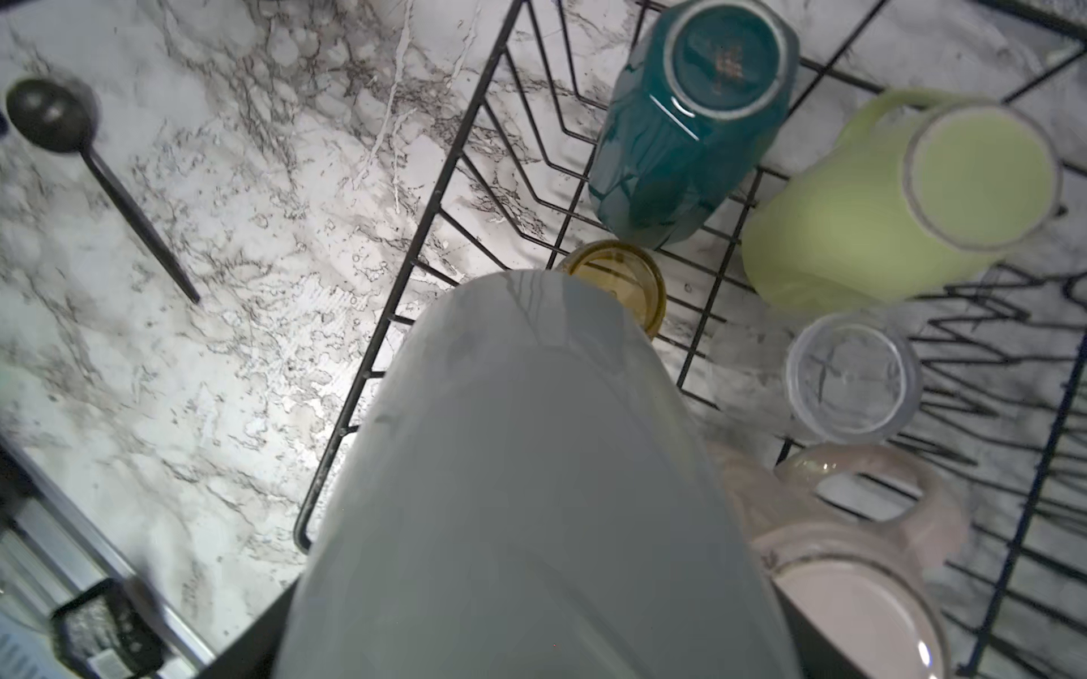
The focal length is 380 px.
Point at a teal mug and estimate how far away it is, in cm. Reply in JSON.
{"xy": [704, 86], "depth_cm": 14.6}
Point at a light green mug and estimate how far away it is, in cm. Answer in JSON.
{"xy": [930, 189], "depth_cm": 14.5}
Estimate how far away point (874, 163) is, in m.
0.158
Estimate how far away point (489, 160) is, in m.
0.293
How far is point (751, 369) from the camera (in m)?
0.202
